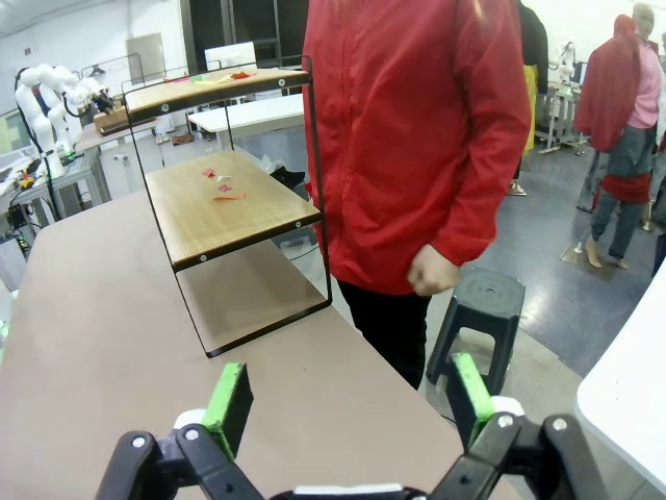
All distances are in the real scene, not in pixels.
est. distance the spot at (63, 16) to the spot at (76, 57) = 0.78 m
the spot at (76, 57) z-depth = 4.22 m
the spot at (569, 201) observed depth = 2.58 m
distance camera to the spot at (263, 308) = 0.59 m
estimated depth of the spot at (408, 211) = 0.58 m
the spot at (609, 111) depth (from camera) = 1.46 m
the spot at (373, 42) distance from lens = 0.48 m
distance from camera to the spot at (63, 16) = 3.73 m
